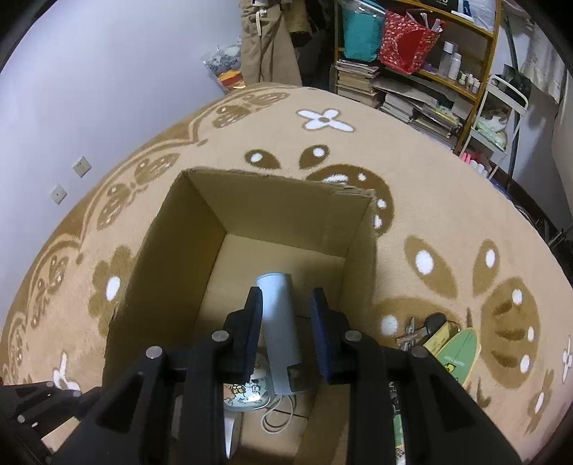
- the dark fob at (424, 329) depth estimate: 7.0 inches.
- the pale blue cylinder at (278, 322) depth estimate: 6.8 inches.
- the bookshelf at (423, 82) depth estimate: 24.9 inches.
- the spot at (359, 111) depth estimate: 14.5 inches.
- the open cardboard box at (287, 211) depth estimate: 6.6 inches.
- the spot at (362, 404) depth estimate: 1.7 inches.
